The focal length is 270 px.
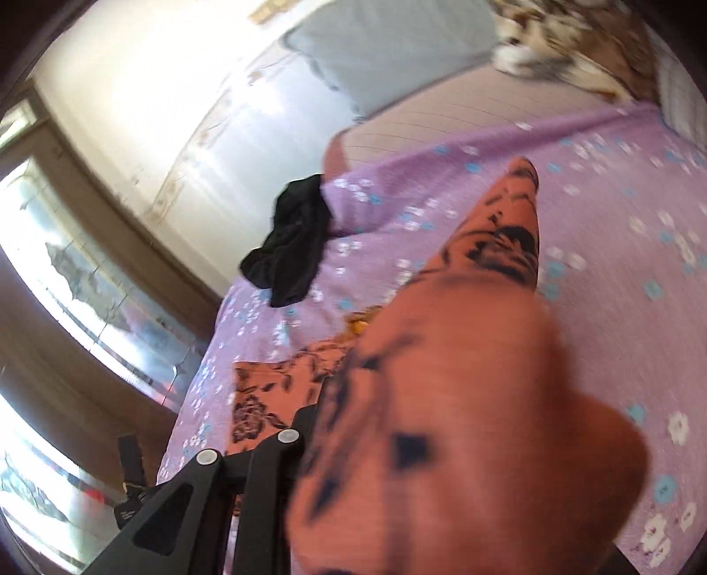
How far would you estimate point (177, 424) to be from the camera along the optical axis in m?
0.600

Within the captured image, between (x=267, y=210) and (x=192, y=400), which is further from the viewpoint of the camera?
(x=267, y=210)

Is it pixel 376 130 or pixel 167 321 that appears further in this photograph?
pixel 167 321

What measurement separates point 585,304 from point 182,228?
1.393 metres

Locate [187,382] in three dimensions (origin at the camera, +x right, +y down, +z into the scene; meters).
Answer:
(-0.721, 0.304, 0.953)

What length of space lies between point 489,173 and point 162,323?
122.6cm

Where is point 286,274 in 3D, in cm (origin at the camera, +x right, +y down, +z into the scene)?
(-15.8, -8.1, 58.6)

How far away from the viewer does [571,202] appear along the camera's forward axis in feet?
0.904

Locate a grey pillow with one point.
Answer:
(389, 49)

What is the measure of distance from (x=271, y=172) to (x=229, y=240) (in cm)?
40.5

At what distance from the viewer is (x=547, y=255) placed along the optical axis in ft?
0.865

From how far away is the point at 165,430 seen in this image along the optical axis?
0.779 meters

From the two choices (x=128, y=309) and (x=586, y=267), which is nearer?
(x=586, y=267)

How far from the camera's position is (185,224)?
3.350ft

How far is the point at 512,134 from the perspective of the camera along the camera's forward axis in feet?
1.162

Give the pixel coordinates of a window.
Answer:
(66, 274)

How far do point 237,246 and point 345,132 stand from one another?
726mm

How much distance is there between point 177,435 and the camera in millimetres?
557

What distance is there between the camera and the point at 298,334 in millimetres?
483
